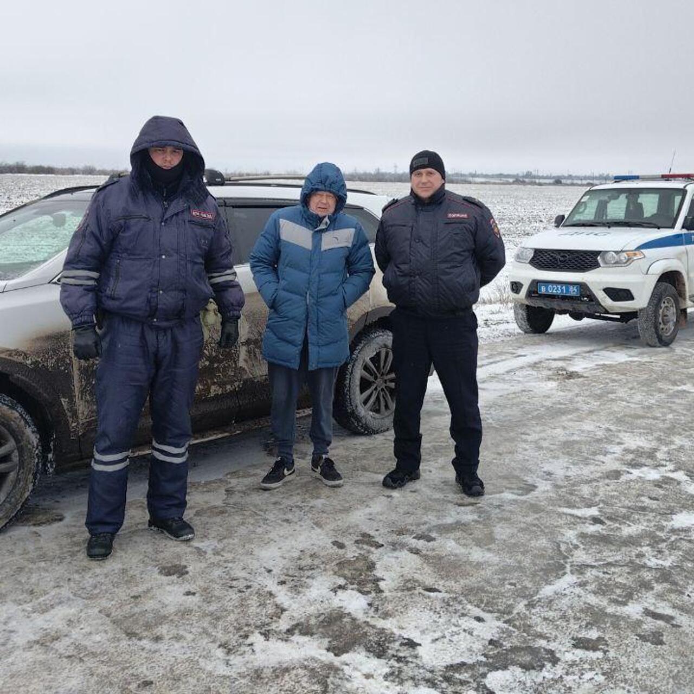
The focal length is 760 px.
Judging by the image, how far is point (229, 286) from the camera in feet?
12.0

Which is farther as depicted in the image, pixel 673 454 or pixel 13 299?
pixel 673 454

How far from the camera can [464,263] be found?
402cm

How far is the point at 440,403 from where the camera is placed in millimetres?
6262

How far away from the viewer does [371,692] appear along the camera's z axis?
246 centimetres

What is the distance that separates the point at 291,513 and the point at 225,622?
43.5 inches

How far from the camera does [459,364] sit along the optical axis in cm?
414

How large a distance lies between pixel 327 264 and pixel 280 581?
174cm

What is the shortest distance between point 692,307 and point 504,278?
6.69 meters

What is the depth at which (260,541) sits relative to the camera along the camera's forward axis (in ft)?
11.8

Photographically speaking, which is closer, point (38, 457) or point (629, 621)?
point (629, 621)

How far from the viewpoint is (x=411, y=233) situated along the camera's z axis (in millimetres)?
4066

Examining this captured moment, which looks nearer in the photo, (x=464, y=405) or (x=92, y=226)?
(x=92, y=226)

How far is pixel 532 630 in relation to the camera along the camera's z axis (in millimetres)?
2840

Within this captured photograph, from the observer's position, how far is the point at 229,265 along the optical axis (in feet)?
12.1

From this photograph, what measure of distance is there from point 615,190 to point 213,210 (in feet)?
23.8

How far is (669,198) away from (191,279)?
738cm

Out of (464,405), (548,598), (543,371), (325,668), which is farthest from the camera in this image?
(543,371)

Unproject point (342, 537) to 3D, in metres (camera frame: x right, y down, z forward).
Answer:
(-0.02, 0.91, 3.65)

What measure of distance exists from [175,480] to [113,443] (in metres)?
0.38

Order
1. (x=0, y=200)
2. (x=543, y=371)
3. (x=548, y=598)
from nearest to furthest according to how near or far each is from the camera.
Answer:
(x=548, y=598)
(x=543, y=371)
(x=0, y=200)

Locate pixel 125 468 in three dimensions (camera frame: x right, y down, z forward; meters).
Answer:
(-1.02, 0.56, 3.50)

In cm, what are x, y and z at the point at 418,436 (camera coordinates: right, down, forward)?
(41, 52, 439)
